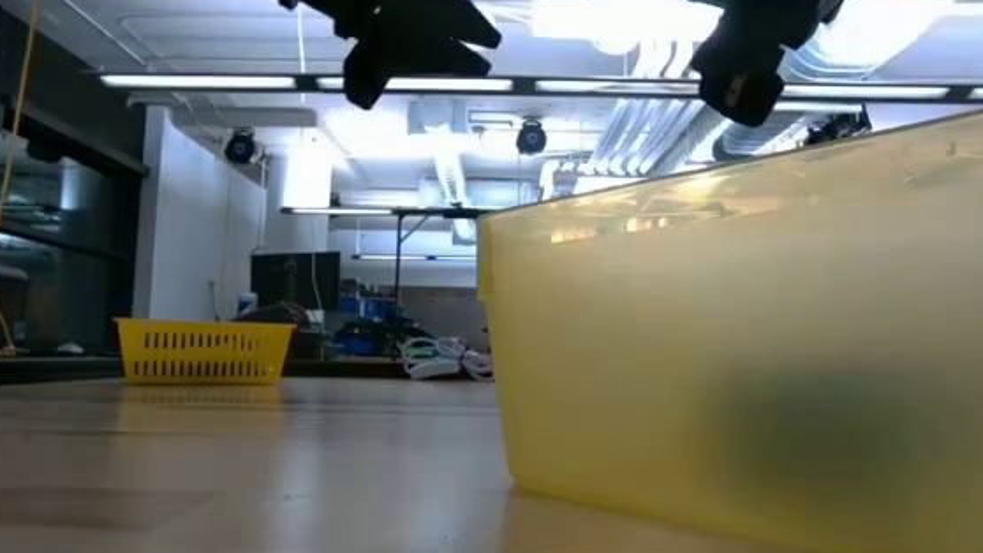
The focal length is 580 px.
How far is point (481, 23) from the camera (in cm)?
38.4
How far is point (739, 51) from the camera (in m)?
0.403
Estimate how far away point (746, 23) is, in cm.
40.5
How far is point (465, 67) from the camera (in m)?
0.411
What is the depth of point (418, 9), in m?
0.357
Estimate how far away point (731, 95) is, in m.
0.497
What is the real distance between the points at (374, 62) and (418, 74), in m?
0.036
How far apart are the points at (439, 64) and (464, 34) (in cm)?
3.9
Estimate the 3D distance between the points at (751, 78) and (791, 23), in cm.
8.4
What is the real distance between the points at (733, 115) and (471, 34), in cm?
25.6
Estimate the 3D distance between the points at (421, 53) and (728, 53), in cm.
21.5
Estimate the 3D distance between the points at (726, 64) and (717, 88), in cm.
11.4
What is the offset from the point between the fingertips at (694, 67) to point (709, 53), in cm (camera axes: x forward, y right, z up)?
-0.4, 0.8, 0.8
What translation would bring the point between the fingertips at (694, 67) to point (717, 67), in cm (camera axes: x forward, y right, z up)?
0.2, 1.7, 0.1
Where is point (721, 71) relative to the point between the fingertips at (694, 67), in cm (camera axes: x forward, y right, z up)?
0.6, 2.1, 0.0
